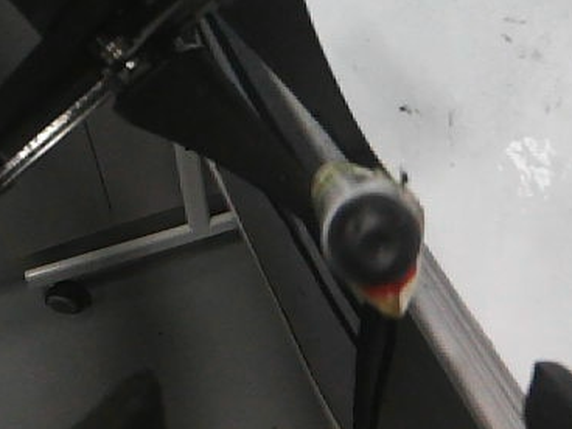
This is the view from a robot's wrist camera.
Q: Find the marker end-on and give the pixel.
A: (369, 235)
